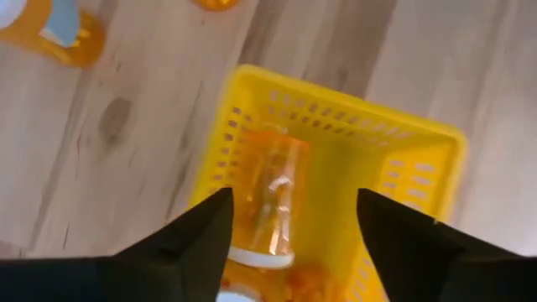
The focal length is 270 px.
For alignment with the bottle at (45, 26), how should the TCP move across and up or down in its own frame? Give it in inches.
4.9 left and 2.6 up
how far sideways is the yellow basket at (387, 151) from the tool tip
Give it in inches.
2.4 right
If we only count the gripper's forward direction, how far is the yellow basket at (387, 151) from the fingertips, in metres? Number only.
0.064
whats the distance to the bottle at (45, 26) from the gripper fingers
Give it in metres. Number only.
0.152
